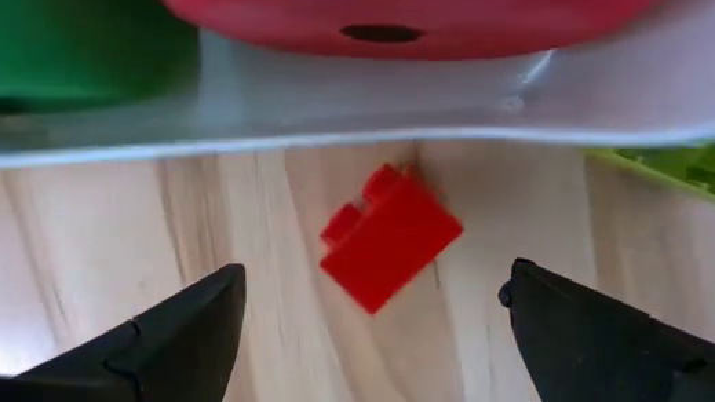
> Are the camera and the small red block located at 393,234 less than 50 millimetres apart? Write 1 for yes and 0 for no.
0
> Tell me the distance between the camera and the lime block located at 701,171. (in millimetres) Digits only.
114
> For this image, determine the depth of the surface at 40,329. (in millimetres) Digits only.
159
